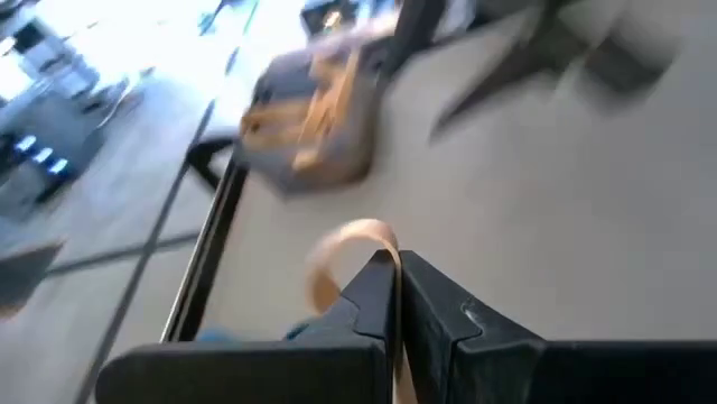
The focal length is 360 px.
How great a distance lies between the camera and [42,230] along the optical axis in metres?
2.500

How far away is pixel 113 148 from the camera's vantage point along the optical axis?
9.637 ft

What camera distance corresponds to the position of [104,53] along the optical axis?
3556 mm

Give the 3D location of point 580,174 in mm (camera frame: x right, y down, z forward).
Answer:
(190, -27, 314)

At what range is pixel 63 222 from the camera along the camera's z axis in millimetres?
2474

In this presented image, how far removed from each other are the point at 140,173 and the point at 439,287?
288.9 cm

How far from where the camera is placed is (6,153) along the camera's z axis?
2624mm

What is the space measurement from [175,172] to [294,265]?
7.518 ft

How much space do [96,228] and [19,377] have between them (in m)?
0.875

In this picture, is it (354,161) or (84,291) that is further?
(84,291)

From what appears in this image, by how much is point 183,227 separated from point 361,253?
1.853 meters

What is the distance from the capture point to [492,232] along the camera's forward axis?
1.017 feet

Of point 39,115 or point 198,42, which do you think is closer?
point 39,115

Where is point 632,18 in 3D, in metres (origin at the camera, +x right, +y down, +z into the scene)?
(0.308, -0.213, 0.409)

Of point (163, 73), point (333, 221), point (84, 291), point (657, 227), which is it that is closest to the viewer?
point (657, 227)

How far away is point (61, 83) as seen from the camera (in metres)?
3.249

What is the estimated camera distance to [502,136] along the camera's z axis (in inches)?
14.69

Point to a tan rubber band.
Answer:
(357, 242)
